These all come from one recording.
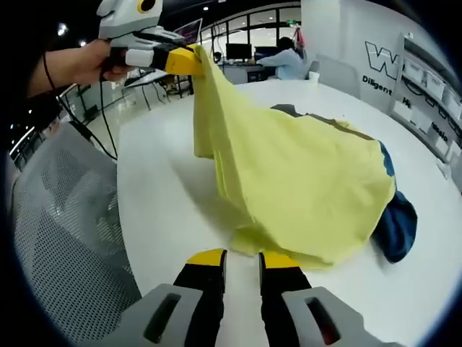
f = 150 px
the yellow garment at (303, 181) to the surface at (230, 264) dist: 5.0 inches
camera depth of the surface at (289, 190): 6.5 inches
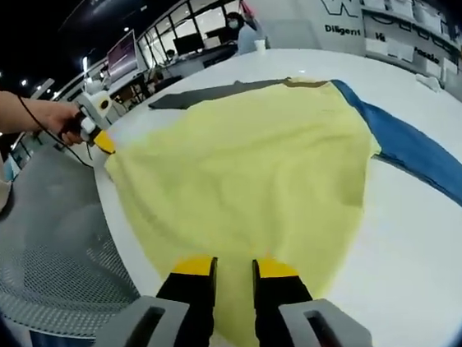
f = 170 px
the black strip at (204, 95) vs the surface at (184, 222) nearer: the surface at (184, 222)
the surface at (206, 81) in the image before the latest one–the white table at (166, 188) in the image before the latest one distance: 5.7 inches
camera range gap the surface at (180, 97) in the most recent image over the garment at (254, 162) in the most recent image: 11.2 inches
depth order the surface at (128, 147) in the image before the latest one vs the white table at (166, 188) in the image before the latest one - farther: the surface at (128, 147) in the image before the latest one
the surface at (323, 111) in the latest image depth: 9.0 inches
